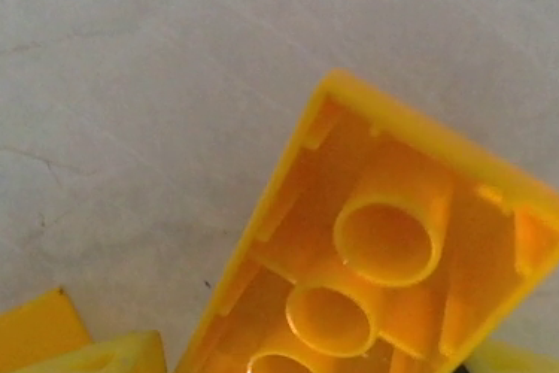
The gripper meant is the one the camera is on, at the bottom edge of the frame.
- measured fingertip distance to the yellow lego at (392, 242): 31 mm
